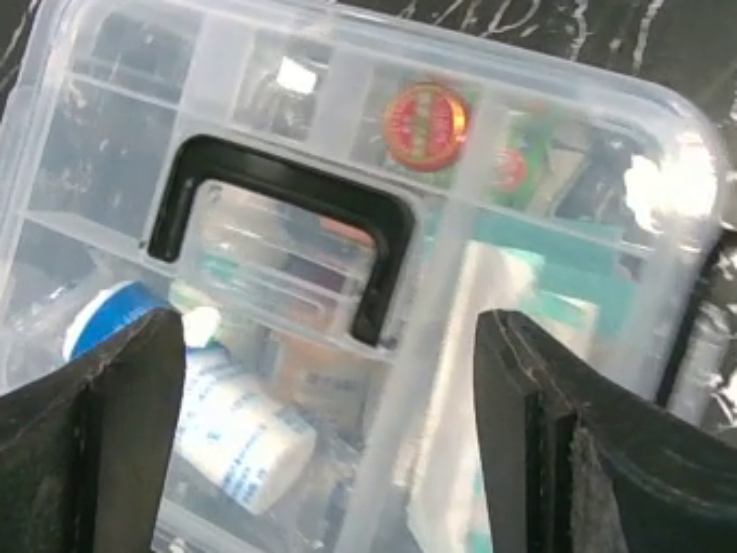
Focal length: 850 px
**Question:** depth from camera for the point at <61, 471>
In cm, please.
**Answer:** Maybe 8.7 centimeters.

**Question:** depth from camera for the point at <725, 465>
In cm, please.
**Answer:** Maybe 7.7 centimeters.

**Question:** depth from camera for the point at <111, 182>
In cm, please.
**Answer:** Maybe 26.5 centimeters.

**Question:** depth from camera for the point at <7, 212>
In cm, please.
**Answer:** Maybe 28.2 centimeters.

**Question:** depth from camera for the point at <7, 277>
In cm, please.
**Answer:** Maybe 28.1 centimeters.

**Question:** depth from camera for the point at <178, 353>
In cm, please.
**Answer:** Maybe 14.6 centimeters.

